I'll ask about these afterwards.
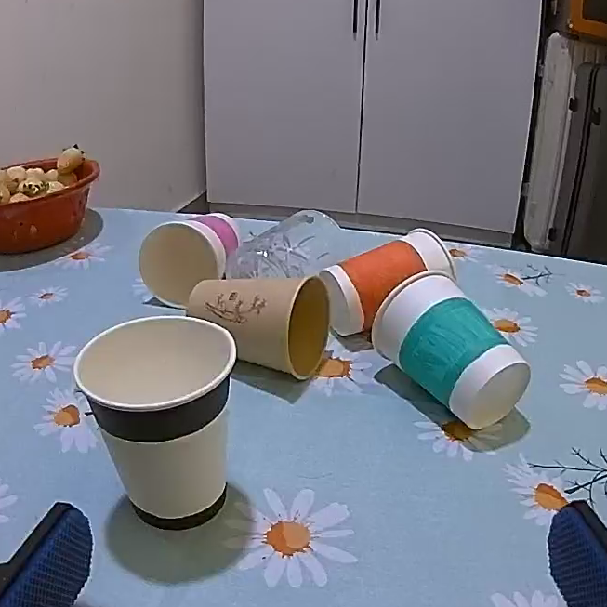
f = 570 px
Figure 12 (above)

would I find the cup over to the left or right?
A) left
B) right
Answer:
A)
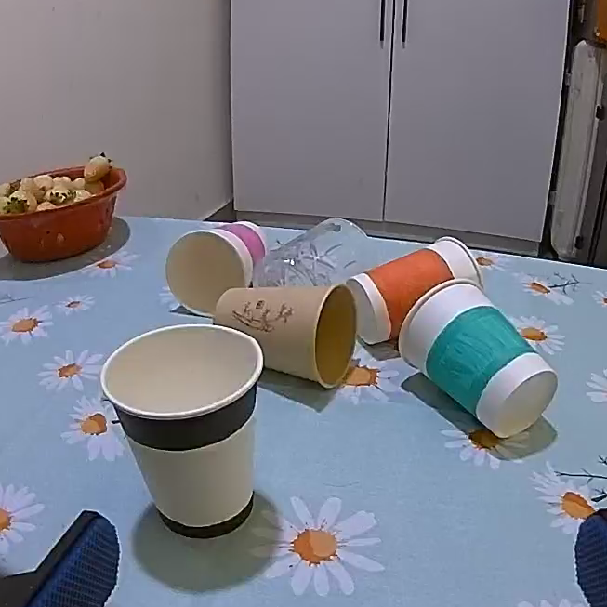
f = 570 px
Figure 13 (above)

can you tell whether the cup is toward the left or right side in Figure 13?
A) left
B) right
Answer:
A)
